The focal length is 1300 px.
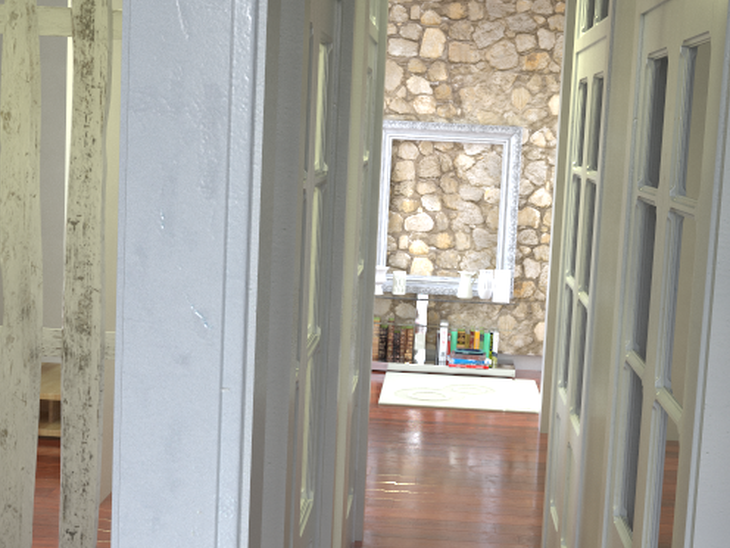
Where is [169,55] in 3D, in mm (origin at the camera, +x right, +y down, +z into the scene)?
(-178, -200, 1200)

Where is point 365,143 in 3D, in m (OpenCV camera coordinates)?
(0.00, -0.52, 5.23)

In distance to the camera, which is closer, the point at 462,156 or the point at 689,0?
the point at 689,0

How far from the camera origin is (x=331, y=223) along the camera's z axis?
11.7 ft

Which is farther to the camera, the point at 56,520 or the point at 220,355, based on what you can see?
the point at 56,520

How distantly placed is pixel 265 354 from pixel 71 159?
2.94 metres

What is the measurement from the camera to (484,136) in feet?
31.2

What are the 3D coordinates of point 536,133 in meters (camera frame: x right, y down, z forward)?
(1.25, -1.03, 9.50)

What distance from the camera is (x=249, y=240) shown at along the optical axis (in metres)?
1.24

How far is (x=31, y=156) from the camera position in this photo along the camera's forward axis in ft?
13.6

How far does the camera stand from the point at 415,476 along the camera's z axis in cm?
661

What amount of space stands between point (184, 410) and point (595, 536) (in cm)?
284

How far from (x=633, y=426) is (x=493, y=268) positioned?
19.8 ft

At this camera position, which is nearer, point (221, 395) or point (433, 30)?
point (221, 395)

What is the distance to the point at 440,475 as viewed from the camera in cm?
666

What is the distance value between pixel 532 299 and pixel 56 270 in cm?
360

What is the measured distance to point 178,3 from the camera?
119 cm

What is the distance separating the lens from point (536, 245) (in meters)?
9.60

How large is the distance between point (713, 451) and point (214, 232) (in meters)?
1.48

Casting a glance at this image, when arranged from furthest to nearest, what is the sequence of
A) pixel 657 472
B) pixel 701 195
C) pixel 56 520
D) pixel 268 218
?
pixel 56 520 > pixel 657 472 > pixel 701 195 > pixel 268 218

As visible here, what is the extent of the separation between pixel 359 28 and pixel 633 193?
1042mm

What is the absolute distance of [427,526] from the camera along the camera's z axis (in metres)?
5.78

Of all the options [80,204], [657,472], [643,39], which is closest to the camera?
[657,472]
